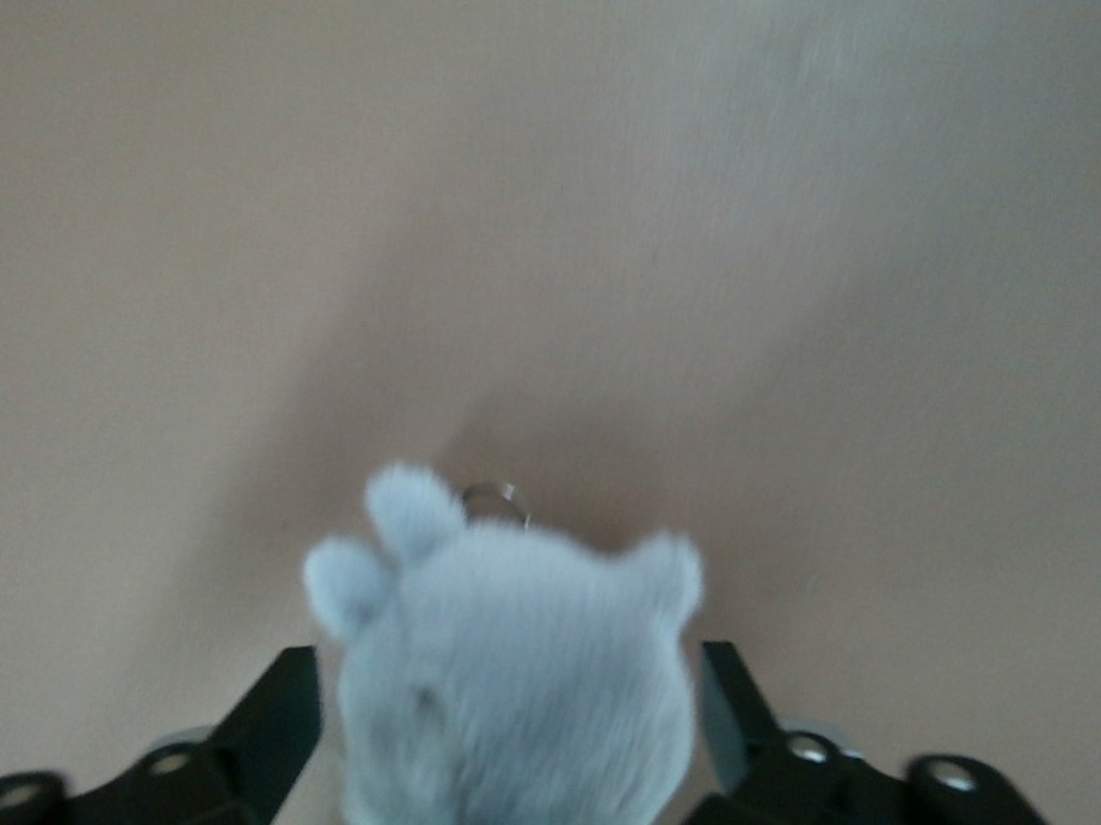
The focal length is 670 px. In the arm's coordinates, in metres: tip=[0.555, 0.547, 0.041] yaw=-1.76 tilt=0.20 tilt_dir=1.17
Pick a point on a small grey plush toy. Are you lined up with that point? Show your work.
Small grey plush toy: pixel (515, 636)
Where the gripper would land: (510, 657)
Error right in the image ≈ 0.006 m
Error up in the image ≈ 0.012 m
Image right, in the arm's axes = (cos(yaw), sin(yaw)) = (cos(-1.76), sin(-1.76)) = (-0.188, -0.982)
Image up, in the arm's axes = (-sin(yaw), cos(yaw)) = (0.982, -0.188)
Move = error right × image right + error up × image up = 0.006 × (-0.188, -0.982) + 0.012 × (0.982, -0.188) = (0.011, -0.008) m
New position = tip + move = (0.555, 0.547) + (0.011, -0.008) = (0.566, 0.539) m
Distance to move = √(0.011² + (-0.008)²) = 0.014 m
Lined up (within 0.02 m)? 0.014 < 0.02, so yes
